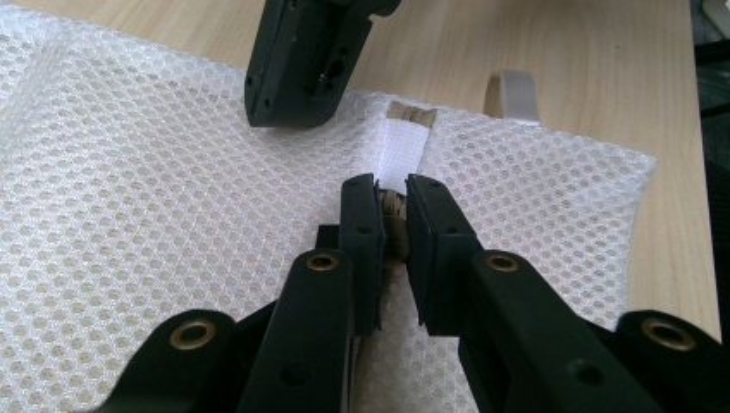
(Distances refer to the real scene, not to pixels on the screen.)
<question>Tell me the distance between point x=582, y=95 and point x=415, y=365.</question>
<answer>Roughly 0.121 m.</answer>
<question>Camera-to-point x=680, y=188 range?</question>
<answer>Roughly 0.135 m.</answer>
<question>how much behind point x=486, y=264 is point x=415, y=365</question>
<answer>Roughly 0.039 m.</answer>
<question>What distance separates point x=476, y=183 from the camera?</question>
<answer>Roughly 0.118 m.</answer>
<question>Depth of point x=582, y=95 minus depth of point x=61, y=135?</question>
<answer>Roughly 0.032 m.</answer>
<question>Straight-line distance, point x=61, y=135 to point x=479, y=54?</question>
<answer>Roughly 0.146 m.</answer>
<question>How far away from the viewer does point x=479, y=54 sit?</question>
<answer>Roughly 0.146 m.</answer>
